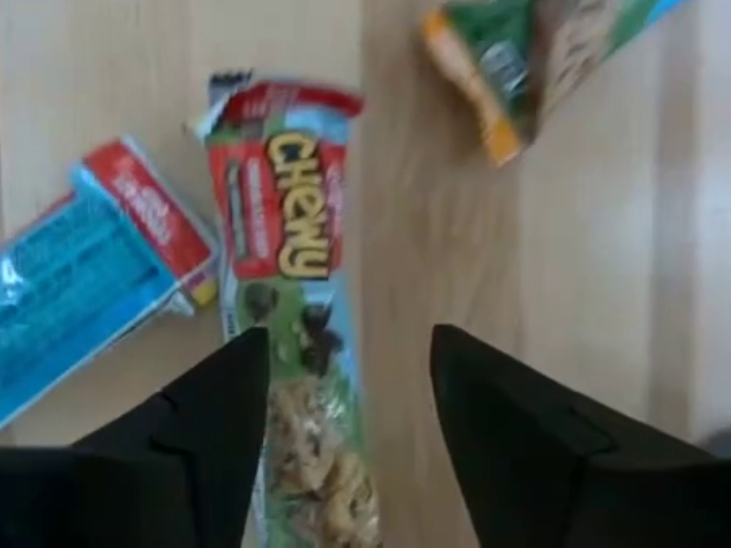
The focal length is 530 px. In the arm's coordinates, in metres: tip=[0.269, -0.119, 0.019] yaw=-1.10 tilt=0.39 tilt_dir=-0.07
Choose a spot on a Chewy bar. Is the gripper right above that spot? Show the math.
Chewy bar: at (288, 303)
Spot straight below the gripper: (344, 346)
Offset right in the picture ~ -0.012 m
Offset up in the picture ~ 0.009 m
Picture right, in the arm's axes = (cos(yaw), sin(yaw)) = (cos(-1.10), sin(-1.10)) = (0.454, -0.891)
Picture up, in the arm's axes = (-sin(yaw), cos(yaw)) = (0.891, 0.454)
Move = offset right * picture right + offset up * picture up = -0.012 * (0.454, -0.891) + 0.009 * (0.891, 0.454) = (0.003, 0.015) m
Target = tip + move = (0.269, -0.119) + (0.003, 0.015) = (0.272, -0.104) m
Distance to move = sqrt(0.003**2 + 0.015**2) = 0.015 m
Lined up (within 0.02 m)? 0.015 < 0.02, so yes
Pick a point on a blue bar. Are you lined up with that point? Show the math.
Blue bar: at (28, 329)
Spot straight below the gripper: (344, 346)
Offset right in the picture ~ -0.066 m
Offset up in the picture ~ 0.004 m
Picture right, in the arm's axes = (cos(yaw), sin(yaw)) = (cos(-1.10), sin(-1.10)) = (0.454, -0.891)
Picture up, in the arm's axes = (-sin(yaw), cos(yaw)) = (0.891, 0.454)
Move = offset right * picture right + offset up * picture up = -0.066 * (0.454, -0.891) + 0.004 * (0.891, 0.454) = (-0.026, 0.061) m
Target = tip + move = (0.269, -0.119) + (-0.026, 0.061) = (0.243, -0.058) m
Distance to move = sqrt((-0.026)**2 + 0.061**2) = 0.066 m
Lined up (within 0.02 m)? 0.066 >= 0.02, so no
